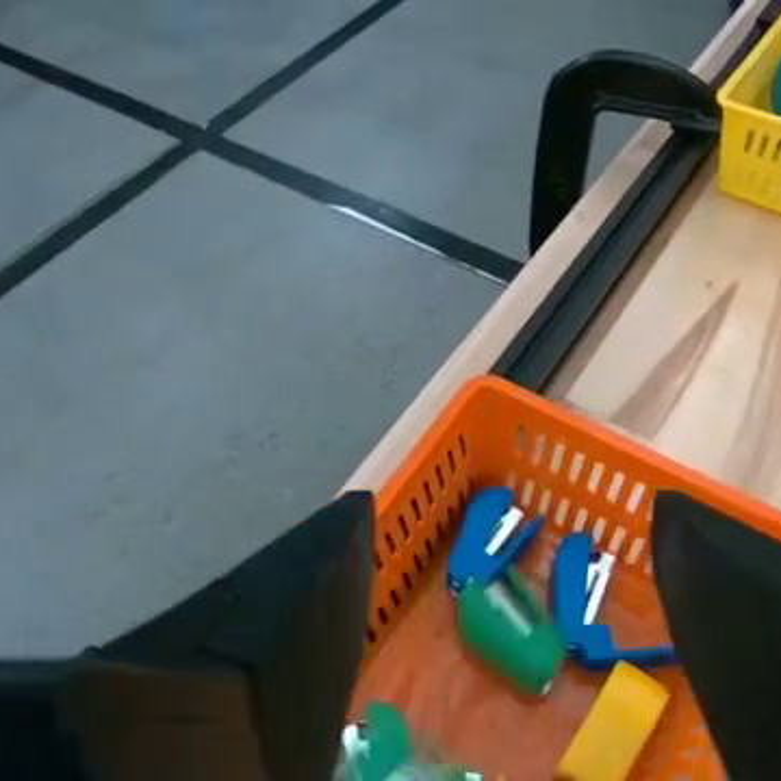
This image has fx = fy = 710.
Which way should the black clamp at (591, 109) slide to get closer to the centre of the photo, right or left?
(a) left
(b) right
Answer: a
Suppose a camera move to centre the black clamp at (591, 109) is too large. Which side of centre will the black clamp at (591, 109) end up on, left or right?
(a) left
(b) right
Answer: a
